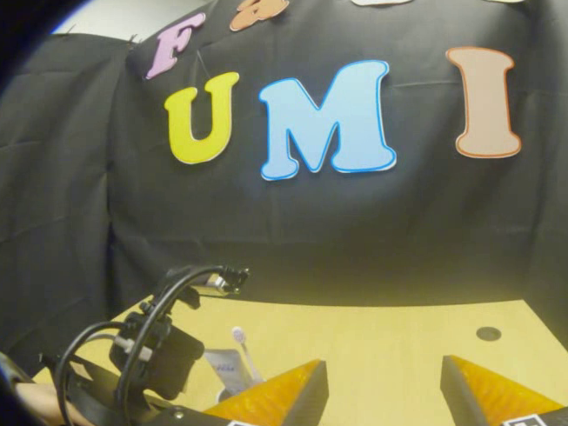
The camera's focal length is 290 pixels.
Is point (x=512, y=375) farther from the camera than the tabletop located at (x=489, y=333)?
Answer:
No
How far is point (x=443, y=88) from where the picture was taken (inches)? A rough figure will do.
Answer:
18 in
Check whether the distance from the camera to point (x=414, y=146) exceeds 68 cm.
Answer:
No
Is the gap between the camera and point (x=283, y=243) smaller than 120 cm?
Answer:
Yes
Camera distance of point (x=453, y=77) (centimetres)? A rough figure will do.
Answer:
45 cm
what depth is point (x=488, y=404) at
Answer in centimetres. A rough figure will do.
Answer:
6 cm
